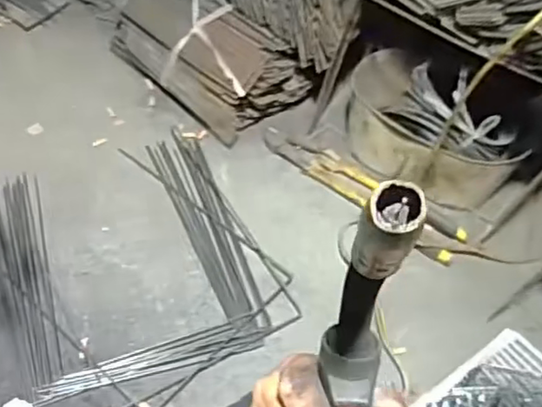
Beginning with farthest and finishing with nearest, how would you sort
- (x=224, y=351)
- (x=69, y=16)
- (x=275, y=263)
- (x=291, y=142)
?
(x=69, y=16) > (x=291, y=142) > (x=275, y=263) > (x=224, y=351)

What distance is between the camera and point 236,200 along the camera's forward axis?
1139 mm

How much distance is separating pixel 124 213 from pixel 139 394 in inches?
14.48

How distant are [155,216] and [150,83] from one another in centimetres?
33.2

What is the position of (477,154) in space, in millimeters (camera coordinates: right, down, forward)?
(331, -74, 1065)

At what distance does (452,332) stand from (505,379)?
311 mm

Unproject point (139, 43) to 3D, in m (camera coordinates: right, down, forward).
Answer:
(-0.274, -0.323, 1.232)

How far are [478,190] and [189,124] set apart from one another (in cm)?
56.0

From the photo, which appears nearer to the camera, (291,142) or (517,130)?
(517,130)

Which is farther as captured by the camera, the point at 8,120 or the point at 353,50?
the point at 353,50

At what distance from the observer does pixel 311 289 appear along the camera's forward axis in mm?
1048

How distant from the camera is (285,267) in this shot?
106.4 centimetres

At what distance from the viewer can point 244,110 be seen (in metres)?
1.196

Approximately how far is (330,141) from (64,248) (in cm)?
55.7

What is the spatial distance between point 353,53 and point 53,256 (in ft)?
2.426

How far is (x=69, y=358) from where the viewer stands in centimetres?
89.8

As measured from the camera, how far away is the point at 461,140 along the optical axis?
1042mm

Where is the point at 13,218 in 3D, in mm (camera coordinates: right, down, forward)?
(-480, 26, 1049)

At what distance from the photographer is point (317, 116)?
1.240m

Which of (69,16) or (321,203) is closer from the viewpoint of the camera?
(321,203)

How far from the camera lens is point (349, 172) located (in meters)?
1.190

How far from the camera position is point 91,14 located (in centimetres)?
139.0

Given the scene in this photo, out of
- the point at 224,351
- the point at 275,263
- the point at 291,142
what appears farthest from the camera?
the point at 291,142
